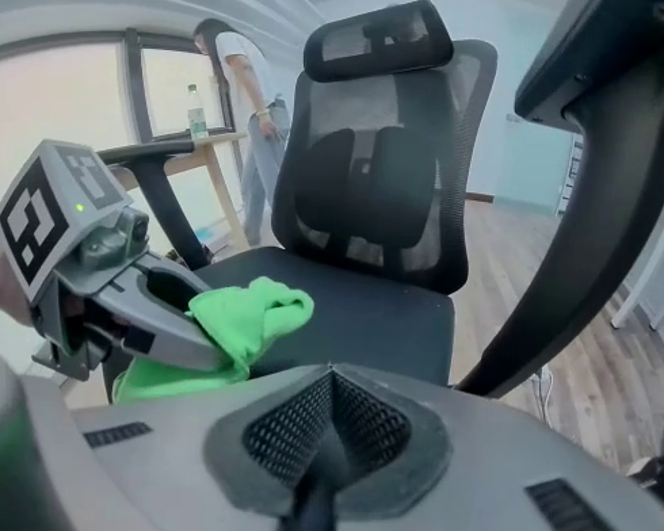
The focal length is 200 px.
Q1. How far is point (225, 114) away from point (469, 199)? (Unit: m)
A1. 2.962 m

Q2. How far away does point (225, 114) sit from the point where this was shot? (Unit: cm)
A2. 162.5 cm

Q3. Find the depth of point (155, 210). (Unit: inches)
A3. 12.6 in

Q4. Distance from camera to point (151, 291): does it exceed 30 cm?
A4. No

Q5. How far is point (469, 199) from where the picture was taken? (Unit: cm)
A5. 223.5 cm

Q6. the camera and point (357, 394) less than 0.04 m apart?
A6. No

